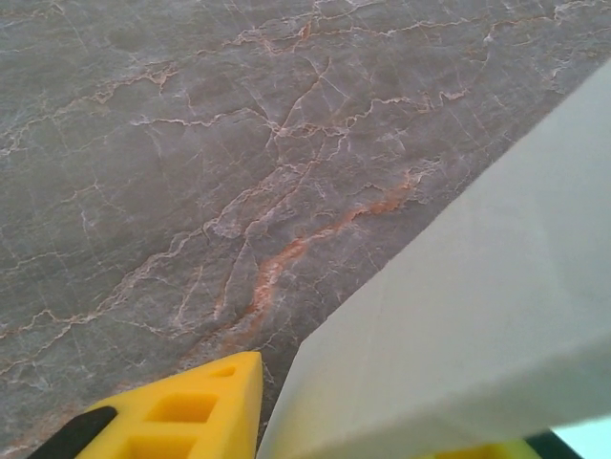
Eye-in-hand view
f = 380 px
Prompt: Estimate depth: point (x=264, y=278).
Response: 14.0 centimeters.

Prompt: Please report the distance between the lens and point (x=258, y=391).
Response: 8.7 centimeters.

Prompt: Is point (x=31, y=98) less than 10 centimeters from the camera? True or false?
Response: False.

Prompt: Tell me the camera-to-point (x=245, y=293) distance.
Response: 13.7 centimeters.

